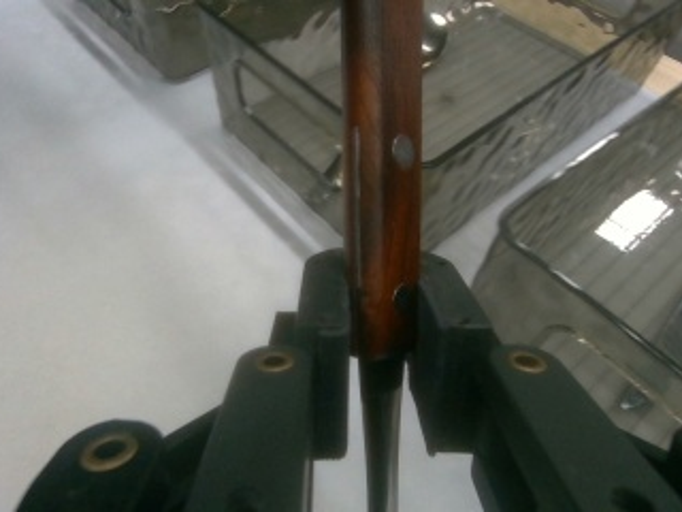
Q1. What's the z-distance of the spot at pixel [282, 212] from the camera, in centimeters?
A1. 24.8 centimeters

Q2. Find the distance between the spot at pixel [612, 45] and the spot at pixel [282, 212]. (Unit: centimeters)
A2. 18.0 centimeters

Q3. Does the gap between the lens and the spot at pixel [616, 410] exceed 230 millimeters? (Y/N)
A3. N

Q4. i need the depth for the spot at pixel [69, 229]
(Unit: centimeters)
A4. 23.3 centimeters

